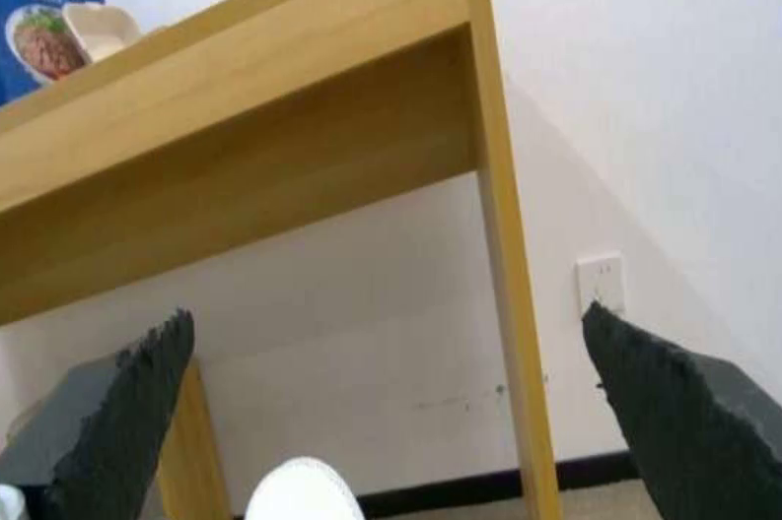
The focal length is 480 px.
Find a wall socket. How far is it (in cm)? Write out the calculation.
Pixel: (602, 283)
Edges: (575, 286), (623, 283)
Size in pixels = √((623 - 575)² + (286 - 283)²) = 48 px
Physical size ≈ 9.6 cm
Depth = focal length × physical size / size in pixels = 480 × 9.6 / 48 = 96.0 cm
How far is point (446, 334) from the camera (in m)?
1.097
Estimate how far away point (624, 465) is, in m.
1.043
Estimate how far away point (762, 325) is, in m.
0.956
